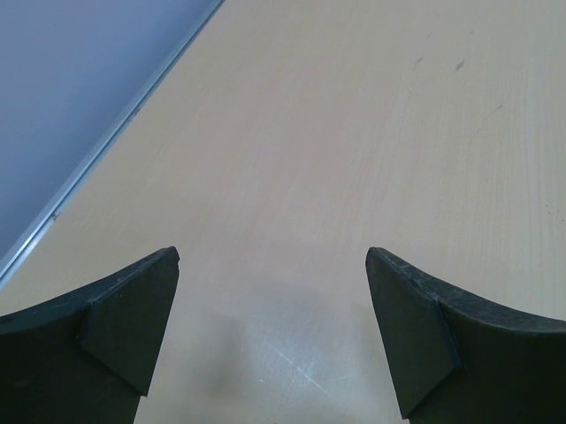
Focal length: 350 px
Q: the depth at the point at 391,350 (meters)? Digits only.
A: 0.120
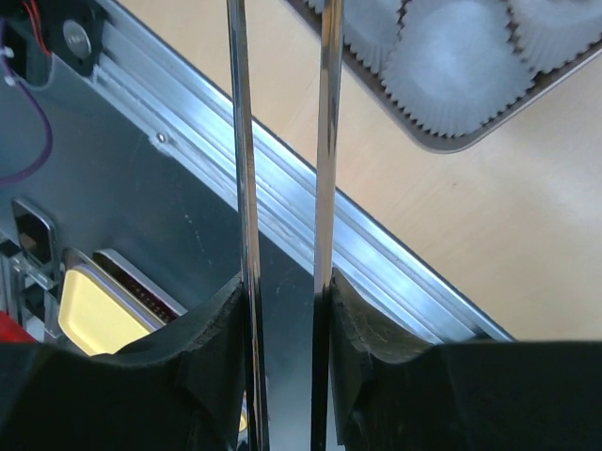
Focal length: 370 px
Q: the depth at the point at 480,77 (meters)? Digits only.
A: 0.193
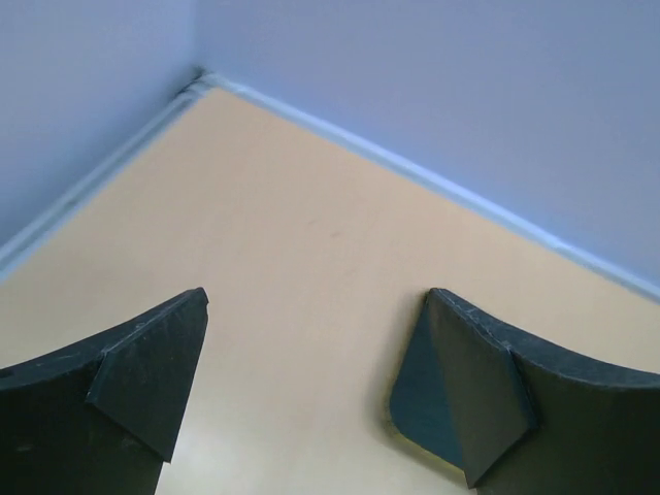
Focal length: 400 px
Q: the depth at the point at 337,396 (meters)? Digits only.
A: 0.385
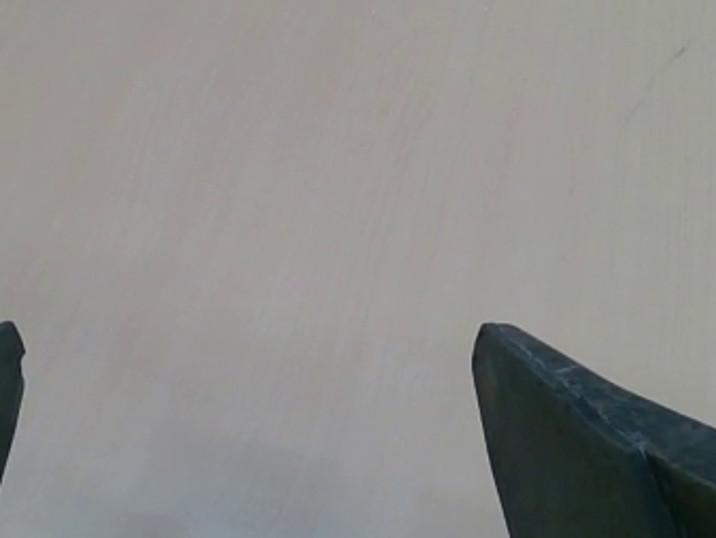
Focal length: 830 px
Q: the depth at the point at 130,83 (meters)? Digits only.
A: 0.286
